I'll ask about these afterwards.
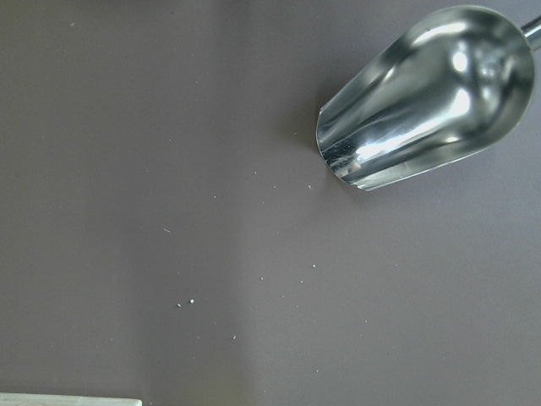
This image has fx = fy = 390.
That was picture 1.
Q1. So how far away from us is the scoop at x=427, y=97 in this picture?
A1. 278 millimeters

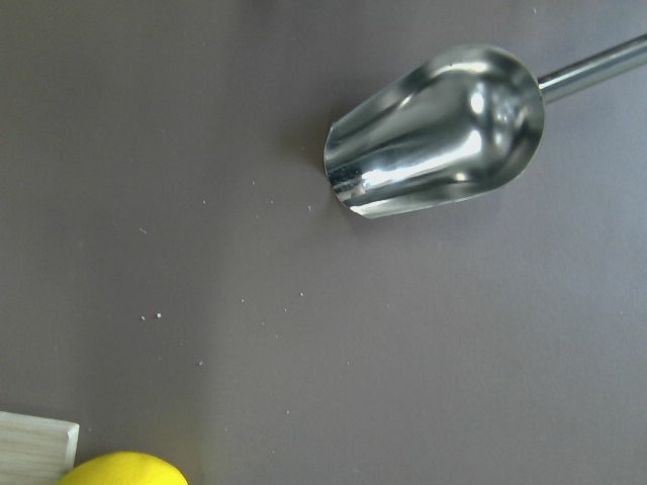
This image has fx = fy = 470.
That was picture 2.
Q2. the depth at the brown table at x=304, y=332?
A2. 344 millimeters

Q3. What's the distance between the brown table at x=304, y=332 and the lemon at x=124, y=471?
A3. 149 millimeters

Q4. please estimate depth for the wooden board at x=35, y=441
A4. 326 millimeters

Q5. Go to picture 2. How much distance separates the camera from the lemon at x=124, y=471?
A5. 309 millimeters

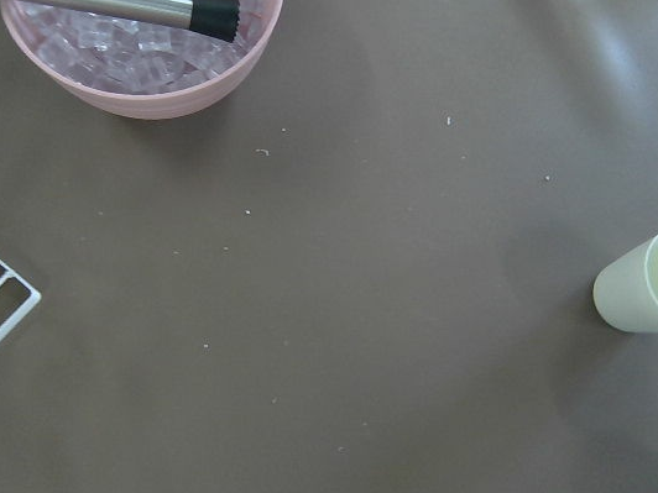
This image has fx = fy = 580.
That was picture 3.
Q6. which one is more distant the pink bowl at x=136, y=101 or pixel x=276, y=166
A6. pixel x=276, y=166

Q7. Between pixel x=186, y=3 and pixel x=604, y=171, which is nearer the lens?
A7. pixel x=186, y=3

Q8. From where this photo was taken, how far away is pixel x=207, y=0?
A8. 432 millimeters

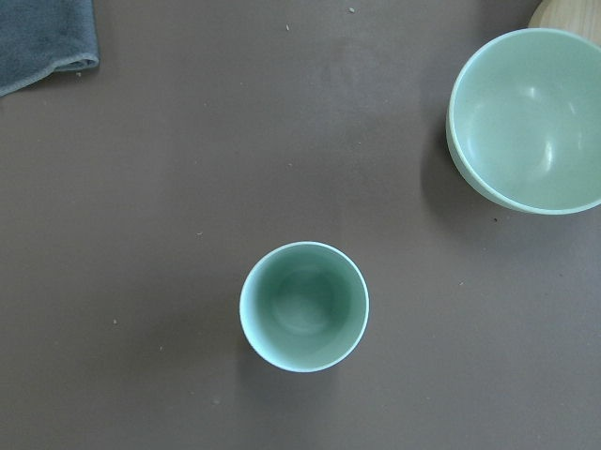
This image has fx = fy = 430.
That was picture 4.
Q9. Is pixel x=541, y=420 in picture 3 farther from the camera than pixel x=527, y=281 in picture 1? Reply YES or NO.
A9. YES

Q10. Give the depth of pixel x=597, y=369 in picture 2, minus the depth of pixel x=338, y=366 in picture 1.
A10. 49 millimeters

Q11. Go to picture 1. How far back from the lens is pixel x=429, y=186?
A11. 306 millimeters

